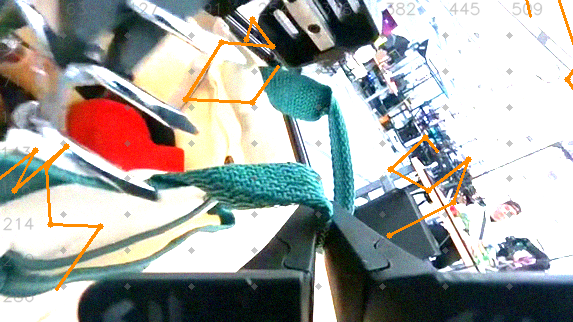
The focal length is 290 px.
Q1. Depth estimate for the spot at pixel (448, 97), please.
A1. Around 4.69 m.

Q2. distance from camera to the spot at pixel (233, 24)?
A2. Around 0.54 m.

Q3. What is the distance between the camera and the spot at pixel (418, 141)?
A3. Around 4.88 m.

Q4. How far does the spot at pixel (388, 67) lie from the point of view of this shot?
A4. Around 5.21 m.

